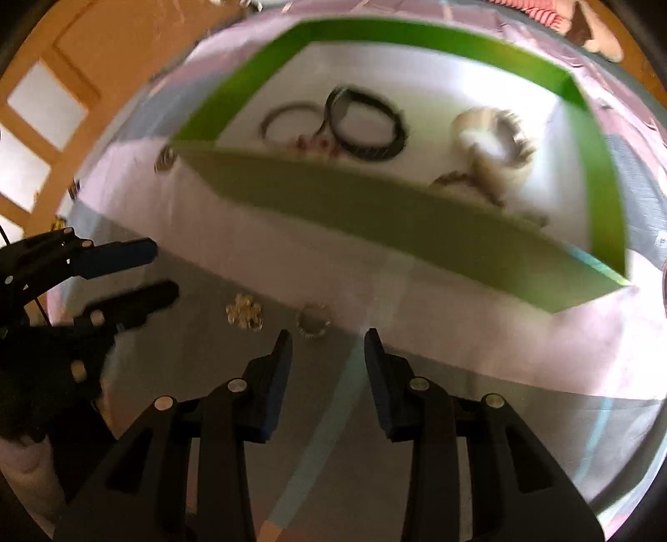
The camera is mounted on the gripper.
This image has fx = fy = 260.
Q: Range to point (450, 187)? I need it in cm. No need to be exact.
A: 16 centimeters.
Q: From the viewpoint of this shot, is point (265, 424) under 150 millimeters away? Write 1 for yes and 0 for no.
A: 1
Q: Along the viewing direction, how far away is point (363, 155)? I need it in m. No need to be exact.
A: 0.17 meters.
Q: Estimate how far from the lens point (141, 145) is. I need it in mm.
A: 285 millimeters.
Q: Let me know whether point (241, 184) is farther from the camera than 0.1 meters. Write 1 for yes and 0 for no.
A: 1
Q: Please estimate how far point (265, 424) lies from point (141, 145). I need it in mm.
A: 430 millimeters.
